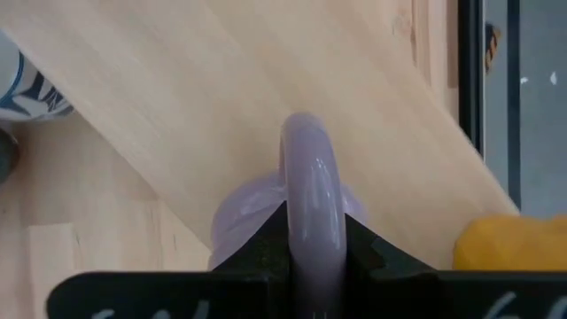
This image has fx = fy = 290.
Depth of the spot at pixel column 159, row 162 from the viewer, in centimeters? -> I'd estimate 18.8 cm.
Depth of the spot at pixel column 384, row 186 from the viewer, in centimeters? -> I'd estimate 21.7 cm.
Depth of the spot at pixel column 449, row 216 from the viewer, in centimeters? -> I'd estimate 22.8 cm.
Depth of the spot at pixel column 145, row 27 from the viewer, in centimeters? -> I'd estimate 18.3 cm.
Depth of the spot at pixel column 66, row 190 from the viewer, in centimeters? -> I'd estimate 30.9 cm.
